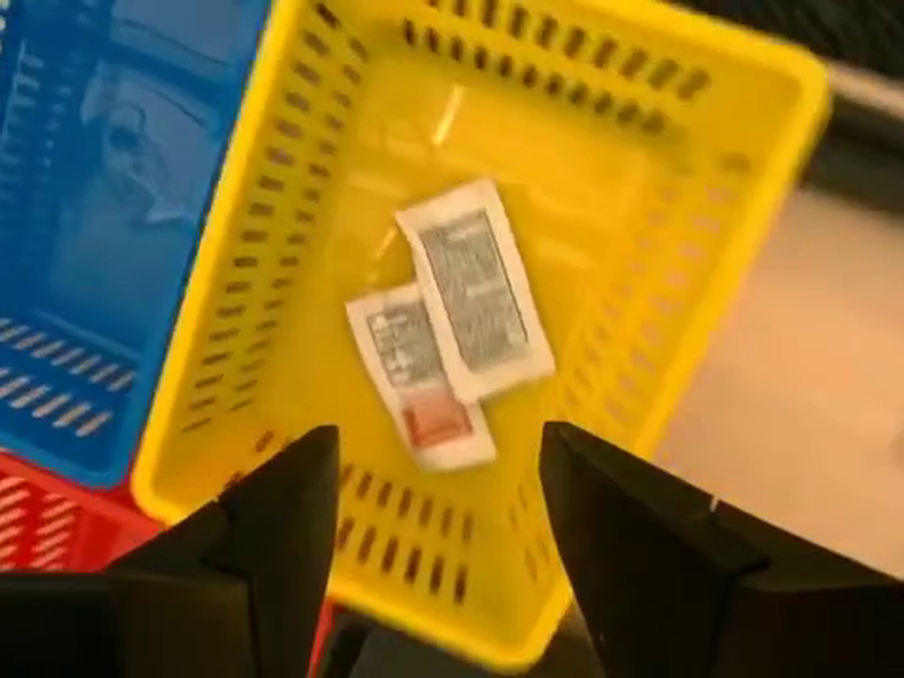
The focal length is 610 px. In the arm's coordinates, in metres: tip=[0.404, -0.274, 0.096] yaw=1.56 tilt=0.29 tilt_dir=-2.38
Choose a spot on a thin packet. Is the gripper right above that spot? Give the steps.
Thin packet: pixel (496, 355)
Where the gripper would land: (464, 368)
Offset right in the picture ≈ 0.009 m
Offset up in the picture ≈ 0.003 m
Picture right, in the arm's axes = (cos(yaw), sin(yaw)) = (cos(1.56), sin(1.56)) = (0.011, 1.000)
Picture up, in the arm's axes = (-sin(yaw), cos(yaw)) = (-1.000, 0.011)
Move = offset right × picture right + offset up × picture up = 0.009 × (0.011, 1.000) + 0.003 × (-1.000, 0.011) = (-0.003, 0.009) m
New position = tip + move = (0.404, -0.274) + (-0.003, 0.009) = (0.401, -0.265) m
Length of the move = √((-0.003)² + 0.009²) = 0.009 m
Lined up (within 0.02 m)? 0.009 < 0.02, so yes
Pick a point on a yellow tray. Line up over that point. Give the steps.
Yellow tray: pixel (633, 113)
Where the gripper would land: (464, 368)
Offset right in the picture ≈ 0.043 m
Offset up in the picture ≈ 0.069 m
Picture right, in the arm's axes = (cos(yaw), sin(yaw)) = (cos(1.56), sin(1.56)) = (0.011, 1.000)
Picture up, in the arm's axes = (-sin(yaw), cos(yaw)) = (-1.000, 0.011)
Move = offset right × picture right + offset up × picture up = 0.043 × (0.011, 1.000) + 0.069 × (-1.000, 0.011) = (-0.069, 0.044) m
New position = tip + move = (0.404, -0.274) + (-0.069, 0.044) = (0.335, -0.230) m
Length of the move = √((-0.069)² + 0.044²) = 0.082 m
Lined up to begin with (within 0.02 m)? 0.082 ≥ 0.02, so no
